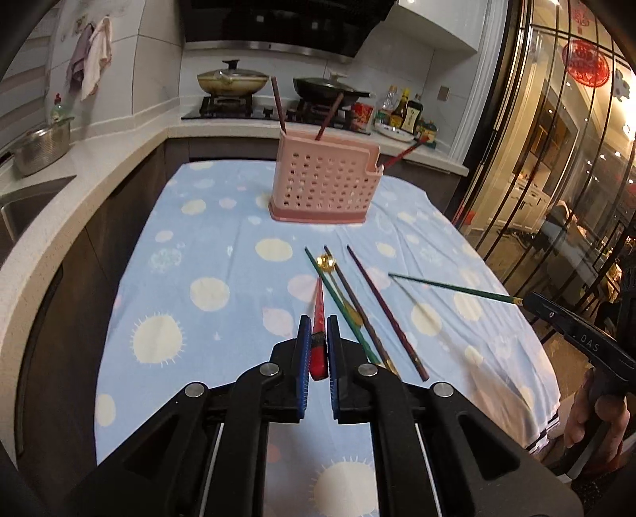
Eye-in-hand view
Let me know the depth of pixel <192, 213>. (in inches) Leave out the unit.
14.6
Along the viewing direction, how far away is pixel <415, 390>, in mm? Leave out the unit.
66
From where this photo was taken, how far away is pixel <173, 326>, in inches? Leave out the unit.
8.7
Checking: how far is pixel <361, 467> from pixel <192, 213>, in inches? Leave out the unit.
16.6
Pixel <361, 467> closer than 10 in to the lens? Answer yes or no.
Yes
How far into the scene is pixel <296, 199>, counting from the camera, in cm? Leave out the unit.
39.0
